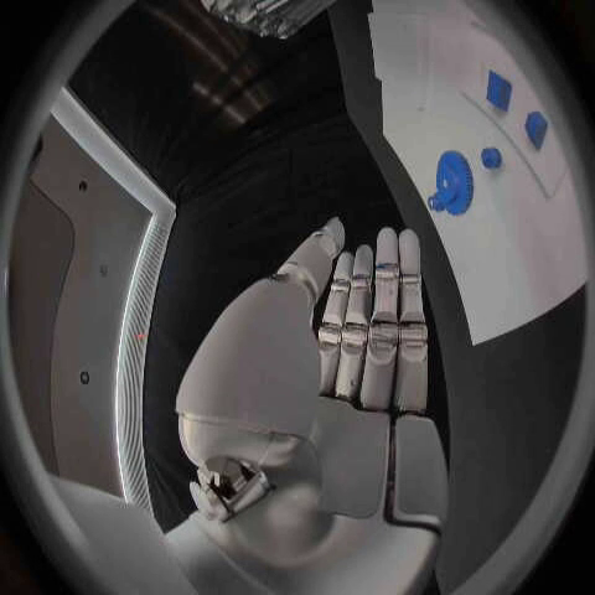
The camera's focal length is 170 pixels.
What's the length of the vector from the surface at (207, 207) to the surface at (169, 201)? Tell me briefly.
The surface at (207, 207) and the surface at (169, 201) sit about 69.6 cm from each other.
Can you tell how far the surface at (294, 141) is from the camera? Tell me briefly.
From where the picture was taken, the surface at (294, 141) is about 110.8 cm away.
What's the distance to the surface at (370, 223) from the camera position? Tell me briefly.
The camera sees the surface at (370, 223) at a depth of 74.6 cm.
depth of the surface at (169, 201)
Tell me briefly.
The surface at (169, 201) has a depth from the camera of 140.8 cm.
